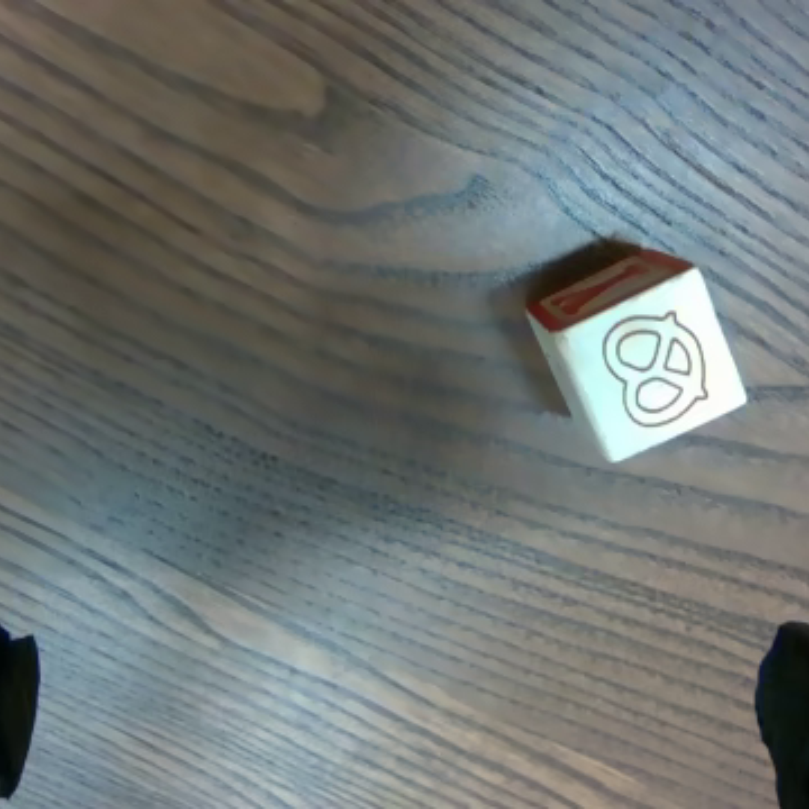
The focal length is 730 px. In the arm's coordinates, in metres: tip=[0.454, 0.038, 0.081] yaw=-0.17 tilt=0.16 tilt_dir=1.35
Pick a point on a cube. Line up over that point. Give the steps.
Cube: pixel (630, 333)
Going straight down, the gripper lands at: (366, 441)
Error right in the picture ≈ 0.050 m
Error up in the picture ≈ 0.034 m
Picture right, in the arm's axes = (cos(yaw), sin(yaw)) = (cos(-0.17), sin(-0.17)) = (0.986, -0.169)
Picture up, in the arm's axes = (-sin(yaw), cos(yaw)) = (0.169, 0.986)
Move = error right × picture right + error up × picture up = 0.050 × (0.986, -0.169) + 0.034 × (0.169, 0.986) = (0.055, 0.025) m
New position = tip + move = (0.454, 0.038) + (0.055, 0.025) = (0.509, 0.063) m
Distance to move = √(0.055² + 0.025²) = 0.060 m
Already lined up (within 0.02 m)? 0.060 ≥ 0.02, so no
